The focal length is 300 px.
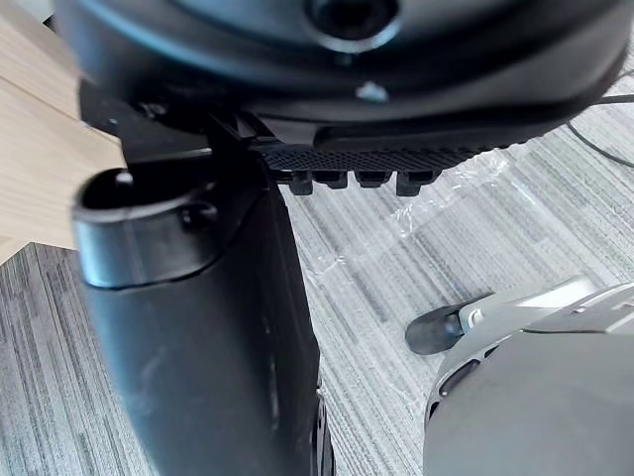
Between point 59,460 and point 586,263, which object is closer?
point 586,263

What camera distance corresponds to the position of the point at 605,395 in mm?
110

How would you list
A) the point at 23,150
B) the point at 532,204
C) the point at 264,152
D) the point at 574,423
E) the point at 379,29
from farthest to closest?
1. the point at 532,204
2. the point at 23,150
3. the point at 574,423
4. the point at 264,152
5. the point at 379,29

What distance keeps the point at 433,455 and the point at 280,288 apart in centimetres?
15.8

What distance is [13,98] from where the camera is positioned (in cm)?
51.4

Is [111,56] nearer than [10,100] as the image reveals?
Yes

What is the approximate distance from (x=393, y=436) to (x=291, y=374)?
585 millimetres

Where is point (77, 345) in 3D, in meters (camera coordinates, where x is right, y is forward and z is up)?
(-0.629, 0.760, -0.262)

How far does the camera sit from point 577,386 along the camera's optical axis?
123 mm

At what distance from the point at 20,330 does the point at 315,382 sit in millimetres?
1151

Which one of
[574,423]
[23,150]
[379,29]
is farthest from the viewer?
[23,150]

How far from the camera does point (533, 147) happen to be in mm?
574

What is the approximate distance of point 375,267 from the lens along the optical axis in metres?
0.602

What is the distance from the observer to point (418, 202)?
0.607 m

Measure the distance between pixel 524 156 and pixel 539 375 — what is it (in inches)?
22.34

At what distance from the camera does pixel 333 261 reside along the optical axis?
628mm

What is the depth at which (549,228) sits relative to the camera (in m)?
0.537

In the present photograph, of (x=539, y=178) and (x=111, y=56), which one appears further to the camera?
(x=539, y=178)

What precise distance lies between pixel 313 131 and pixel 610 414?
14.0 cm

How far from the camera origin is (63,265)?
82.6 centimetres

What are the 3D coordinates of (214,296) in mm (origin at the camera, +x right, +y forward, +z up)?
(-17, 47, -8)

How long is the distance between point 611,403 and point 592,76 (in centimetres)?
12.0

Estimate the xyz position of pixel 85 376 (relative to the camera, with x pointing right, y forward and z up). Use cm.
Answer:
(-58.8, 73.3, -32.9)
